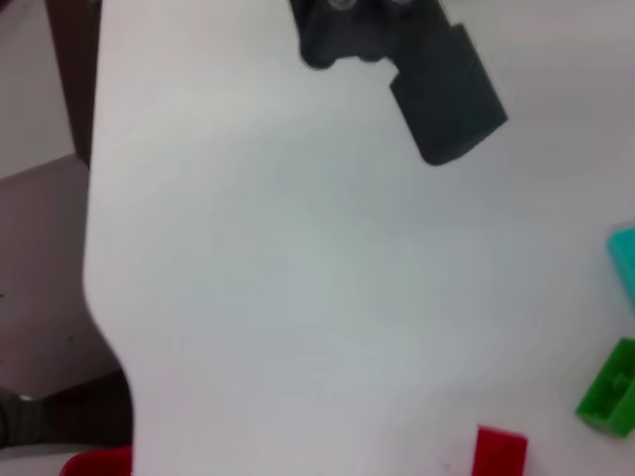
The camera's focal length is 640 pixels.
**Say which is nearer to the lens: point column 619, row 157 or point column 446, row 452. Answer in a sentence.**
Point column 446, row 452 is closer.

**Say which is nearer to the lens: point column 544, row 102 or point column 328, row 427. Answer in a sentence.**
Point column 328, row 427 is closer.

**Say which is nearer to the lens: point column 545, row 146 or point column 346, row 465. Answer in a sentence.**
Point column 346, row 465 is closer.

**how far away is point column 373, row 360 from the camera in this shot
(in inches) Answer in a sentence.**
I'd say 9.2 inches.

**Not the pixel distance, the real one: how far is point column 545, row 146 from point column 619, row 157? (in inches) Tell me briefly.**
~1.1 inches

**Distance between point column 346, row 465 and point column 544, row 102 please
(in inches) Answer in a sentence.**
My estimate is 6.5 inches.

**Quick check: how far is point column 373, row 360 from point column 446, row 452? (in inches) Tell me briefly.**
About 1.6 inches apart.

